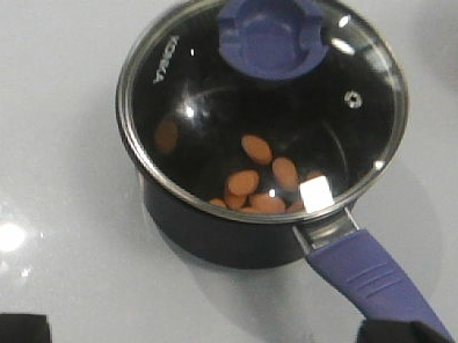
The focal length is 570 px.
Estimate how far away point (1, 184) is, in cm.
41.9
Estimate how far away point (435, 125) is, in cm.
44.8
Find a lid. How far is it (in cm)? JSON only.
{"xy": [302, 73], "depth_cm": 28.8}
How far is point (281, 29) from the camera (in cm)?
30.8
